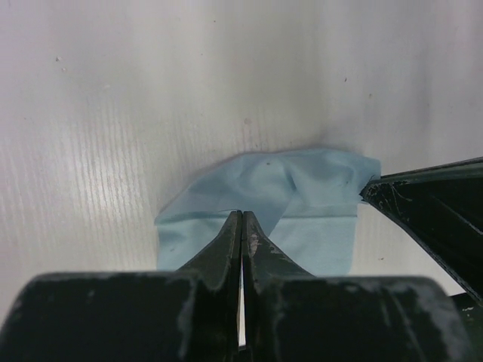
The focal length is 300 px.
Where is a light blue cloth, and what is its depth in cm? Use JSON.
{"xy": [300, 194], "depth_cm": 18.7}
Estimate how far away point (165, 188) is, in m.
0.173
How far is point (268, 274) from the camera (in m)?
0.075
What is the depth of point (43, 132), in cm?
15.5
